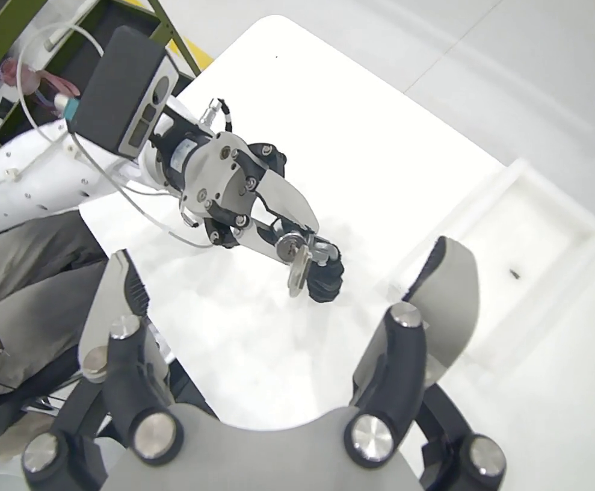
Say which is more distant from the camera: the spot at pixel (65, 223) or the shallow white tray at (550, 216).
The spot at pixel (65, 223)
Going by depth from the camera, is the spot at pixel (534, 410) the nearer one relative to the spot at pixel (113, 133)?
No
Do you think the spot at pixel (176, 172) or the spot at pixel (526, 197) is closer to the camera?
The spot at pixel (176, 172)
